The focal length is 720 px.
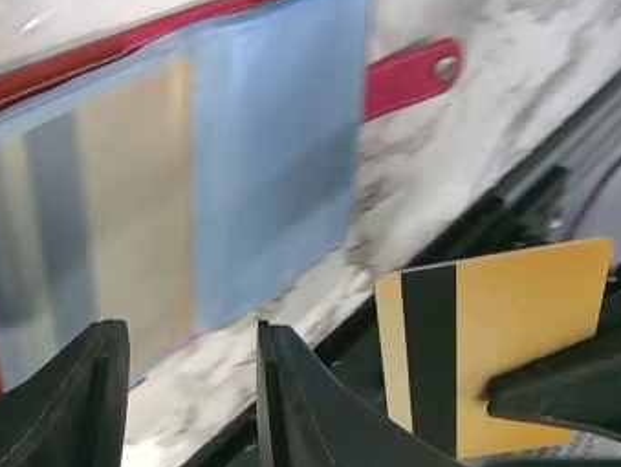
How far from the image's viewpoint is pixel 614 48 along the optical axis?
0.524 m

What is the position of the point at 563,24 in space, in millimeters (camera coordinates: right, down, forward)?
(135, -112, 405)

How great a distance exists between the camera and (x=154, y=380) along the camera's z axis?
8.74 inches

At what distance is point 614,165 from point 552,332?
0.540 metres

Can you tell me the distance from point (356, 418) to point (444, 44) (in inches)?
8.01

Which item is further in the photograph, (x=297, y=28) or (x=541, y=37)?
(x=541, y=37)

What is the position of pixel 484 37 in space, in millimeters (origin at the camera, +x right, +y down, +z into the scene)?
(75, -85, 323)

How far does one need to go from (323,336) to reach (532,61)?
186mm

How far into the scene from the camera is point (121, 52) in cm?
15.2

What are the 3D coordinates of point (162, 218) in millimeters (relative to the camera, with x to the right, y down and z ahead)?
(-37, -4, 177)

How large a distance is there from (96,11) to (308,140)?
87 mm

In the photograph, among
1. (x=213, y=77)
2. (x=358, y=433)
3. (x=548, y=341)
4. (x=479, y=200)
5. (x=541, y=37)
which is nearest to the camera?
(x=358, y=433)

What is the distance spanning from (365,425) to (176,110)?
0.099m

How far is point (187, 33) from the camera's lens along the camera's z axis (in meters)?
0.163

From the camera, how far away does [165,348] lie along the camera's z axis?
0.205 metres

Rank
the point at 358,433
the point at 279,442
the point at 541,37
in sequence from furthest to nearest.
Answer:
the point at 541,37
the point at 279,442
the point at 358,433

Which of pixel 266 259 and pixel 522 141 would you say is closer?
pixel 266 259

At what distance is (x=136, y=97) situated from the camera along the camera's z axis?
15.4 centimetres

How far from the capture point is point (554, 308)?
0.604 feet

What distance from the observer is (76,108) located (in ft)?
0.464

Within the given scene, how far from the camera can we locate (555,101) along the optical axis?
0.461 m

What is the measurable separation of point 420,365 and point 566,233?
48.7 cm

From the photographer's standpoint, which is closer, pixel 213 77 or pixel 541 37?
pixel 213 77
